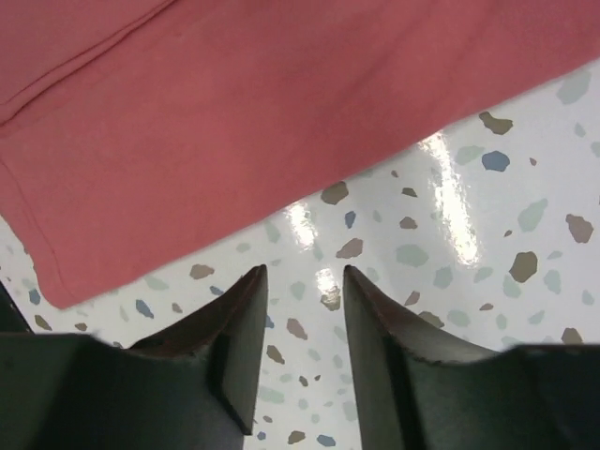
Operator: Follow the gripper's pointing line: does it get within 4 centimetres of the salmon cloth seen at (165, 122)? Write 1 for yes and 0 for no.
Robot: 0
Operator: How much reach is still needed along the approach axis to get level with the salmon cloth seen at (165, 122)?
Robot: 13.5 centimetres
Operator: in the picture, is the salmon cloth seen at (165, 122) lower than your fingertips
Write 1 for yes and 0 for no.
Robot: 0
